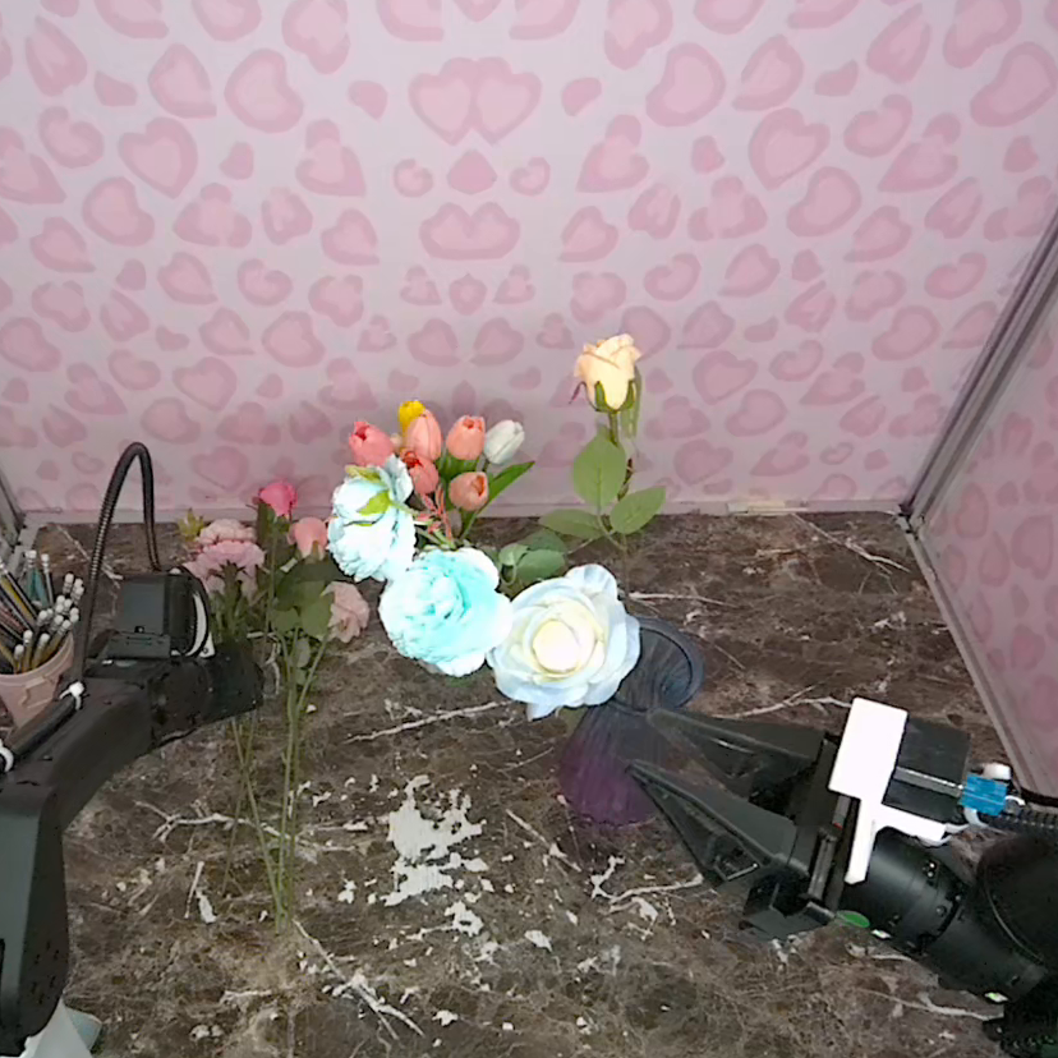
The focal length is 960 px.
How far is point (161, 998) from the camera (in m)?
0.856
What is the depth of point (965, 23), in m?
0.840
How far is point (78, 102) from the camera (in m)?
0.886
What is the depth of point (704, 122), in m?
0.907
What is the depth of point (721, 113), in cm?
90.0
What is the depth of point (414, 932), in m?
0.890
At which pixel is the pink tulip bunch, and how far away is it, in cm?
(458, 473), 83.4 cm
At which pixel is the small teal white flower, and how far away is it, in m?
(372, 523), 0.523 m
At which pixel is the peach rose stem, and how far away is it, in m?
(607, 369), 0.739 m
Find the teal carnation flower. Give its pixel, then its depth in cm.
(446, 605), 55.4 cm
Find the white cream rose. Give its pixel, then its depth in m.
(564, 644), 0.553 m
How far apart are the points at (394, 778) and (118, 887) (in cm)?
28.9
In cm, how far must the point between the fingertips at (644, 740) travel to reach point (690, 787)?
3.4
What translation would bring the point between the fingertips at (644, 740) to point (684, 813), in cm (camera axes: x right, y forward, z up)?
1.9, -0.2, -3.6
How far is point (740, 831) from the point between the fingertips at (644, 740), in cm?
6.2
